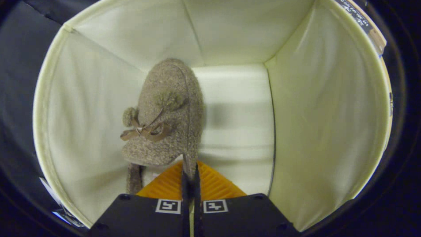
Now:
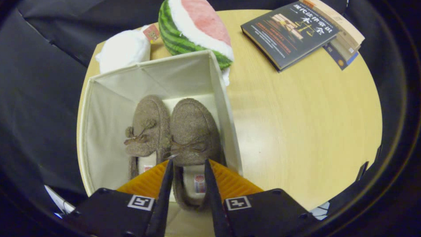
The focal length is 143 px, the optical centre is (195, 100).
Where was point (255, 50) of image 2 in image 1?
hidden
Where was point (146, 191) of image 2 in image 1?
on the gripper
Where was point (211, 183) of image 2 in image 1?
on the gripper
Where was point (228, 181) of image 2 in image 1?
on the gripper
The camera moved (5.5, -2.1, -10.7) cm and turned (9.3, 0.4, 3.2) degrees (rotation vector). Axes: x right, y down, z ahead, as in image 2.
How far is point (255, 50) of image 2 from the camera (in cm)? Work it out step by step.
Match in image 1: hidden, so can't triangulate
Estimated depth: about 33.7 cm
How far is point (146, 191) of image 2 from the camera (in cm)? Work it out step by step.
Match in image 1: it moves with the camera, so can't triangulate
Estimated depth: about 7.6 cm
